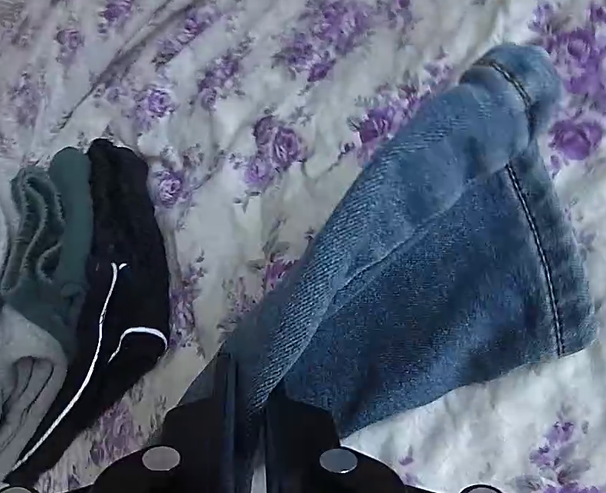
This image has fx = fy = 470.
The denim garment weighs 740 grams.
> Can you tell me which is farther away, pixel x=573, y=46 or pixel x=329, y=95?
pixel x=329, y=95
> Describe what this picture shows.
A black two-jawed gripper is at a piece of blue denim clothing on a floral fabric, with grey, green and black garments lying to the left.
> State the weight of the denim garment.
The denim garment weighs 740 grams.
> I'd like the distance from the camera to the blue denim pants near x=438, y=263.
146 millimetres
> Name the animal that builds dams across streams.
Beavers build dams across streams.
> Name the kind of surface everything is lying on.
A white fabric with purple flowers
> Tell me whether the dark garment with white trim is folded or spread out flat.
The dark garment with white trim is folded.
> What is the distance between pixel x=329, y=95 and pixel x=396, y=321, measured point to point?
134 millimetres
